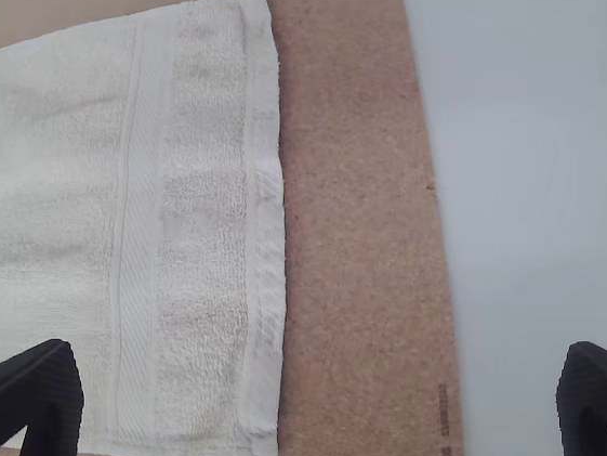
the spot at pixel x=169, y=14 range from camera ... 35 cm
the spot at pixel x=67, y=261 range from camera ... 29 cm
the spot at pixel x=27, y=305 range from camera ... 29 cm
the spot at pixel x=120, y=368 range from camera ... 27 cm
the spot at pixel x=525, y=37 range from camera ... 32 cm
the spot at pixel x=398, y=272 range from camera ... 27 cm
